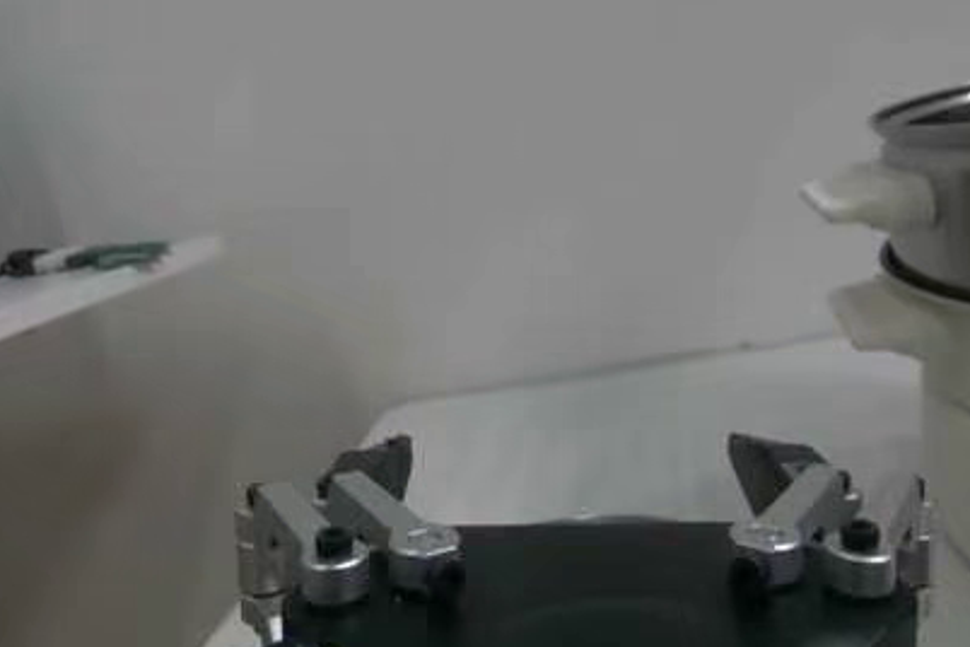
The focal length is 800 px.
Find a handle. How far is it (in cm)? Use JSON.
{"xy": [874, 196], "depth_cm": 34.9}
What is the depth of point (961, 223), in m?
0.322
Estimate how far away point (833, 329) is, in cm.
73.9
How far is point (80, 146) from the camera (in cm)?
80.3
